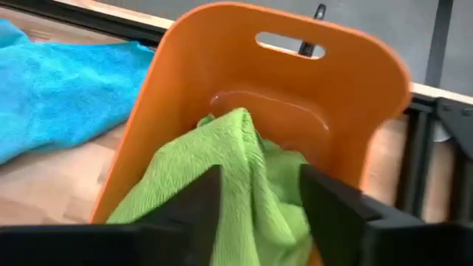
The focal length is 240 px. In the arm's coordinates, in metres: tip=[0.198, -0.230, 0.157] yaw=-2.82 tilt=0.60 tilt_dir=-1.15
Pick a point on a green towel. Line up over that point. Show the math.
Green towel: pixel (263, 237)
Where the gripper would land: (262, 179)
Gap right in the image ~ 0.001 m
Gap up in the image ~ -0.037 m
Image right, in the arm's axes = (cos(yaw), sin(yaw)) = (cos(-2.82), sin(-2.82)) = (-0.949, -0.316)
Image up, in the arm's axes = (-sin(yaw), cos(yaw)) = (0.316, -0.949)
Move = gap right * image right + gap up * image up = 0.001 * (-0.949, -0.316) + (-0.037) * (0.316, -0.949) = (-0.013, 0.035) m
Target = tip + move = (0.198, -0.230) + (-0.013, 0.035) = (0.185, -0.195) m
Distance to move = sqrt((-0.013)**2 + 0.035**2) = 0.037 m
Lined up before the move (within 0.02 m)? 0.037 >= 0.02, so no
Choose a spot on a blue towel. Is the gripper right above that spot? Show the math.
Blue towel: pixel (71, 83)
Where the gripper would land: (262, 179)
Gap right in the image ~ -0.228 m
Gap up in the image ~ 0.118 m
Image right, in the arm's axes = (cos(yaw), sin(yaw)) = (cos(-2.82), sin(-2.82)) = (-0.949, -0.316)
Image up, in the arm's axes = (-sin(yaw), cos(yaw)) = (0.316, -0.949)
Move = gap right * image right + gap up * image up = -0.228 * (-0.949, -0.316) + 0.118 * (0.316, -0.949) = (0.254, -0.040) m
Target = tip + move = (0.198, -0.230) + (0.254, -0.040) = (0.452, -0.270) m
Distance to move = sqrt(0.254**2 + (-0.040)**2) = 0.257 m
Lined up (within 0.02 m)? 0.257 >= 0.02, so no
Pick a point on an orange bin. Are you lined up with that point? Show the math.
Orange bin: pixel (319, 102)
Where the gripper would land: (262, 179)
Gap right in the image ~ 0.067 m
Gap up in the image ~ 0.090 m
Image right, in the arm's axes = (cos(yaw), sin(yaw)) = (cos(-2.82), sin(-2.82)) = (-0.949, -0.316)
Image up, in the arm's axes = (-sin(yaw), cos(yaw)) = (0.316, -0.949)
Move = gap right * image right + gap up * image up = 0.067 * (-0.949, -0.316) + 0.090 * (0.316, -0.949) = (-0.035, -0.107) m
Target = tip + move = (0.198, -0.230) + (-0.035, -0.107) = (0.163, -0.337) m
Distance to move = sqrt((-0.035)**2 + (-0.107)**2) = 0.113 m
Lined up (within 0.02 m)? 0.113 >= 0.02, so no
